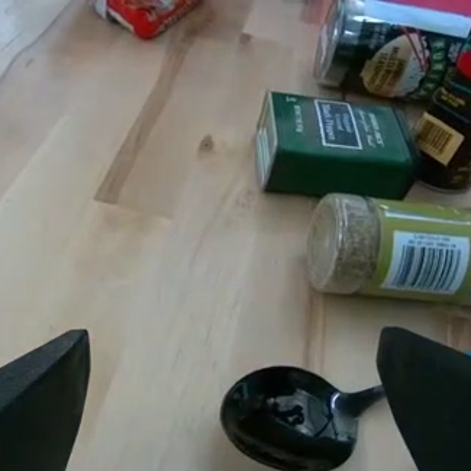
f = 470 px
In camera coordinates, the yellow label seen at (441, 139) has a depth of 10 inches.
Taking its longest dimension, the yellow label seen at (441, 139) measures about 1 inch.
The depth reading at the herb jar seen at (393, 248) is 8 inches.
